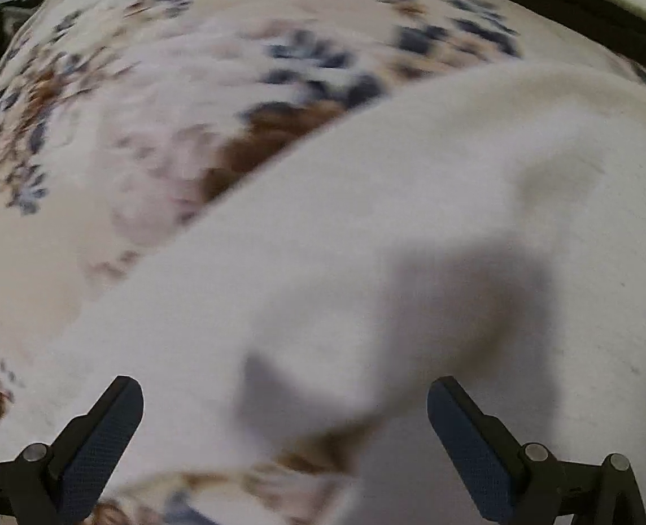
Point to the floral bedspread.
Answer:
[100,118]

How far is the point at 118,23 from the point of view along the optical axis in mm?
330

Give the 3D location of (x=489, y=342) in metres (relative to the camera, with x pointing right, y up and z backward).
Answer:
(0.090, -0.041, -0.167)

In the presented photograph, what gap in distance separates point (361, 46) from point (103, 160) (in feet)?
0.811

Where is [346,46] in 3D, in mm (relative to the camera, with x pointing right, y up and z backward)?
(25, 181, -251)

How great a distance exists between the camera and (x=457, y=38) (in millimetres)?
239

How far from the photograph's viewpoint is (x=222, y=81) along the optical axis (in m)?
0.259

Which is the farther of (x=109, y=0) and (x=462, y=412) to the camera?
(x=109, y=0)

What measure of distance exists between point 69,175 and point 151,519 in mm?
310

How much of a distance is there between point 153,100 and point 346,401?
0.294 m

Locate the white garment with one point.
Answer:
[478, 255]

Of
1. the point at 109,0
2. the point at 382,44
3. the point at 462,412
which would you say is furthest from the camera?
the point at 109,0

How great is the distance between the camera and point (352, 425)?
16.6 cm

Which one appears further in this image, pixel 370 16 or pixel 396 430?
pixel 370 16

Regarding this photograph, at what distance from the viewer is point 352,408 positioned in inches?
6.60

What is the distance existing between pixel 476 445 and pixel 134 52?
441mm

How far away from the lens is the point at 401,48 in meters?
0.243

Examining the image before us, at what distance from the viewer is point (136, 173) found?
24.7 centimetres

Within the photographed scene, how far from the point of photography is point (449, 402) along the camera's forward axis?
9.9 centimetres
